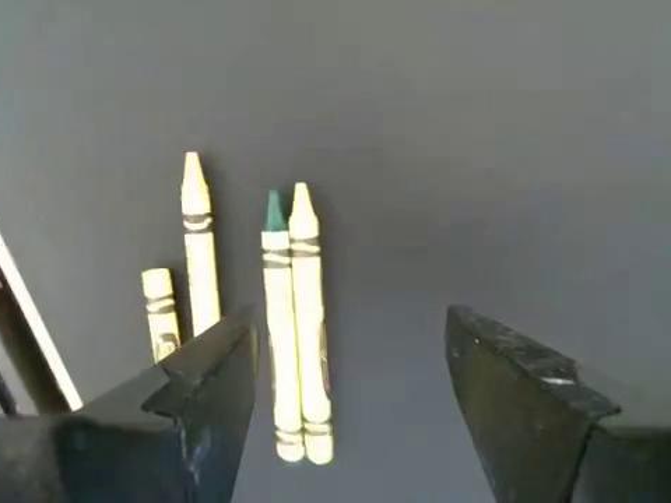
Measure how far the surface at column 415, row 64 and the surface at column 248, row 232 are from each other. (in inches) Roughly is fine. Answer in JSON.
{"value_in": 3}

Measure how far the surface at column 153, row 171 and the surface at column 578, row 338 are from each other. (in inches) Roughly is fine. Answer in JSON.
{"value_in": 6}

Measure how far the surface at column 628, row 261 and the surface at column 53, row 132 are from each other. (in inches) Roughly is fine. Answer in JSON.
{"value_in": 8}

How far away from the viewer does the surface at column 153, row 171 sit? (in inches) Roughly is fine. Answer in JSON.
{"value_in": 6}

